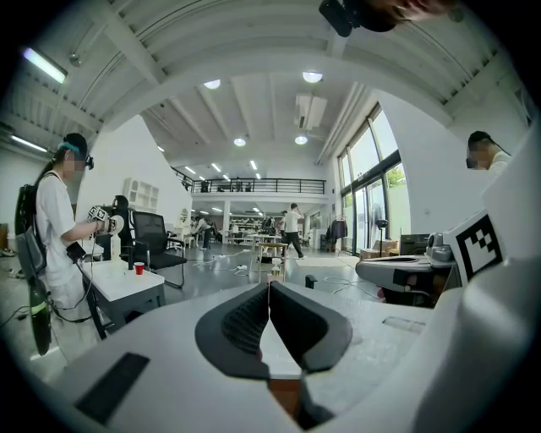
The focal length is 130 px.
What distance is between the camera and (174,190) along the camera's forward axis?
3661mm

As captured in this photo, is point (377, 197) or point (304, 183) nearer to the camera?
point (377, 197)

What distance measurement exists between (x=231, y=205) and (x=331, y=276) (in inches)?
215.30

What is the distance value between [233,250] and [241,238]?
51.89 inches

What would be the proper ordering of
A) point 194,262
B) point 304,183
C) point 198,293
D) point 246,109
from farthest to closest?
point 304,183
point 246,109
point 194,262
point 198,293

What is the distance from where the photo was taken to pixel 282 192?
589.7 centimetres

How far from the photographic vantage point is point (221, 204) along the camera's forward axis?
609.9 cm

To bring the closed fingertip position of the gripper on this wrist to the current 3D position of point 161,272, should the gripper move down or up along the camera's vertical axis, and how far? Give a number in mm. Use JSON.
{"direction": "down", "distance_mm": 890}

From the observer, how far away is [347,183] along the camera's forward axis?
16.015 feet

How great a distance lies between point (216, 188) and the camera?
646.9cm

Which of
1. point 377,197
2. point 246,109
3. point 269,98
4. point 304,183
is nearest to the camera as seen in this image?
point 377,197

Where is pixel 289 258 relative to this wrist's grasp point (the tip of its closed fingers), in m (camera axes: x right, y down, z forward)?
(0.608, 1.211, 3.750)

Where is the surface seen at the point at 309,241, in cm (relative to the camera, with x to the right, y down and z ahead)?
(204.1, 120.4, 629.9)

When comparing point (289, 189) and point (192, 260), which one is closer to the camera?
point (192, 260)

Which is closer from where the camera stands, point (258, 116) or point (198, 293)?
point (198, 293)

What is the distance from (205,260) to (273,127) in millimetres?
6004

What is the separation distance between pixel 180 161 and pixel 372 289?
9.515 meters

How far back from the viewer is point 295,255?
4186 millimetres

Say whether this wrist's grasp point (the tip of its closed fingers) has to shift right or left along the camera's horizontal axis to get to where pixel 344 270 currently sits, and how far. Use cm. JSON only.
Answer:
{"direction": "right", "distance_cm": 171.3}

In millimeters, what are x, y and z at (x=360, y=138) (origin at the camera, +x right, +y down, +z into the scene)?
(3240, -2850, 3569)

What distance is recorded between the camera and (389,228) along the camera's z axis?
252.2 centimetres

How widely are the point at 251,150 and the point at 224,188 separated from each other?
2439mm

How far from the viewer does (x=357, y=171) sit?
12.941 ft

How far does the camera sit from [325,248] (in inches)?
210.54

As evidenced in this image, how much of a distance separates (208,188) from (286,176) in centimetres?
419.9

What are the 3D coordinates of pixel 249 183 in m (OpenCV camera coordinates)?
(-1.013, -1.770, 6.322)

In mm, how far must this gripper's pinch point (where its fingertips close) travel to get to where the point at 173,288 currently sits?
1974
